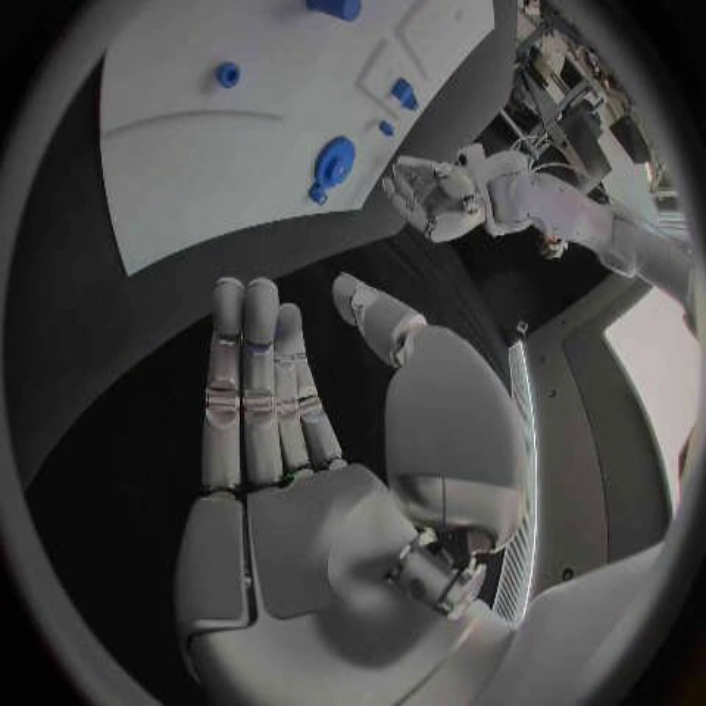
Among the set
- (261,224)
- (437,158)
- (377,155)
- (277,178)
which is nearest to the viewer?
(277,178)

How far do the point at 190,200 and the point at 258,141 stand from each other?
72mm

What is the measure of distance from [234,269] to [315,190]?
0.14m

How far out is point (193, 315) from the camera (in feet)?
0.75

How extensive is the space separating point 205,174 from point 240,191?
1.80 inches

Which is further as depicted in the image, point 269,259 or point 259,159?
point 269,259

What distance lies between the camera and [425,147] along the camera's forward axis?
32.8cm

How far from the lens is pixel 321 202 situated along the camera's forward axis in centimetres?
23.3

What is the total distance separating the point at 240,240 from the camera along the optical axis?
21.0cm

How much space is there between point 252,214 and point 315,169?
0.09m

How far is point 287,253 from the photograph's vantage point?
1.044 ft

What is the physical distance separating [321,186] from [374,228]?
36.7cm

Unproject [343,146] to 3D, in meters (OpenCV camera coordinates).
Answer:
(-0.005, -0.195, 0.185)

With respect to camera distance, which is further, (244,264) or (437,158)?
(437,158)

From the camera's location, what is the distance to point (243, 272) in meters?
0.26

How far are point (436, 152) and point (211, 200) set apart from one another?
51.1 cm

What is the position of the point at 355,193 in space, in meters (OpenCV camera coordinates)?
(0.014, -0.232, 0.317)

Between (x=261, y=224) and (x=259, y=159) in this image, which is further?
(x=261, y=224)

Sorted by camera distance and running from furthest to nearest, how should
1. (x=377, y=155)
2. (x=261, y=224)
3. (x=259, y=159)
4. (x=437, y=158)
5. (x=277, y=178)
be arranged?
(x=437, y=158) > (x=377, y=155) > (x=261, y=224) > (x=277, y=178) > (x=259, y=159)

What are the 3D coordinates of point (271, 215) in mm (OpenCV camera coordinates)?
(-95, -137, 214)

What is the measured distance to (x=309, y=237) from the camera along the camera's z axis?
0.34 meters

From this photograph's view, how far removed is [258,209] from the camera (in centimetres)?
19.0

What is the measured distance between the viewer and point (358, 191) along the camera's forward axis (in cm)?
31.7
